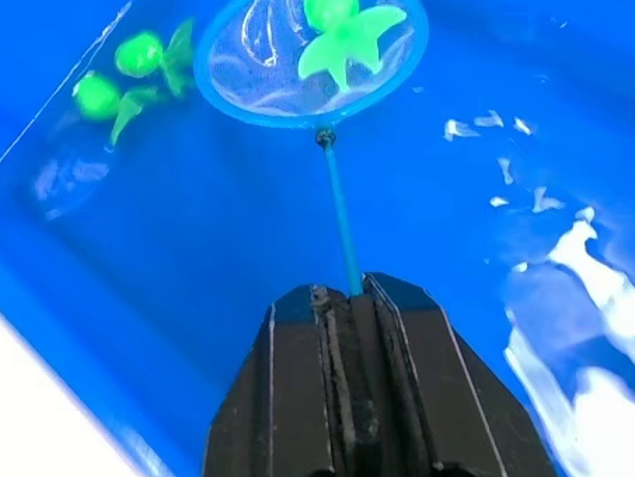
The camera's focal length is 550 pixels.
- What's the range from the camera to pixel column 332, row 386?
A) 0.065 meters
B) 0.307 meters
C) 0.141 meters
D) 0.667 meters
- A) 0.065 meters
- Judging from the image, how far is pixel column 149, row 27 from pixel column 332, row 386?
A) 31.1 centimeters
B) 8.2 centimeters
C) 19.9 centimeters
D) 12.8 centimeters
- C) 19.9 centimeters
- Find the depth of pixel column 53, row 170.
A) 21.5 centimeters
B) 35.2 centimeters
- A) 21.5 centimeters
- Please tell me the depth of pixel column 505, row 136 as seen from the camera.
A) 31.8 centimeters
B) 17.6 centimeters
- B) 17.6 centimeters
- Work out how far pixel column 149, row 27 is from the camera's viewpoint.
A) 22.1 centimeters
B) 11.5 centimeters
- A) 22.1 centimeters
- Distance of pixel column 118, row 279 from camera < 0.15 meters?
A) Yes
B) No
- B) No
